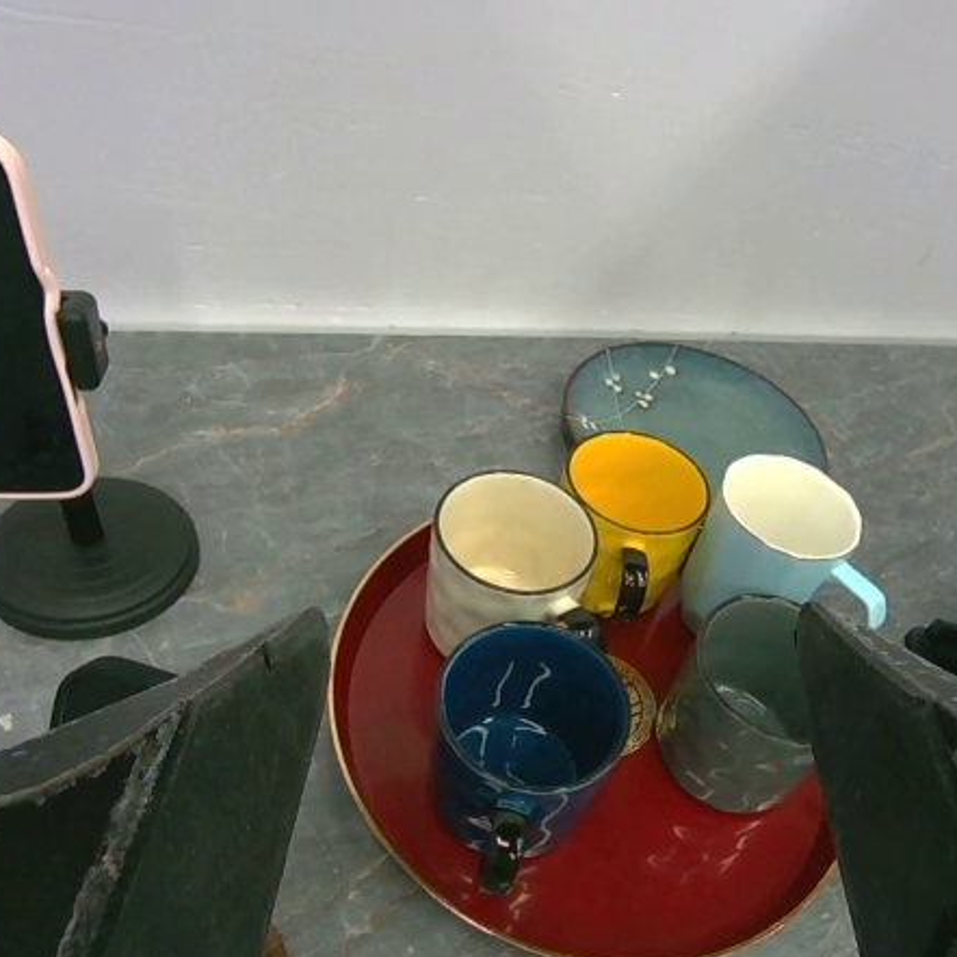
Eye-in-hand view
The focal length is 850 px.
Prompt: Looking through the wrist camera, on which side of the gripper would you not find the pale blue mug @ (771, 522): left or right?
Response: left

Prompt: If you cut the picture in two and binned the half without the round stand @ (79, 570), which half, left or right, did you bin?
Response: right

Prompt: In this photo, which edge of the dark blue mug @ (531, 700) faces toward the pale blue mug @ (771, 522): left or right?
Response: right

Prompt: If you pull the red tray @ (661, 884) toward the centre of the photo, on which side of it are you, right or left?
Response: left

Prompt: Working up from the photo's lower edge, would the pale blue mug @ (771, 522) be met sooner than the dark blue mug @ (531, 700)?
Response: no

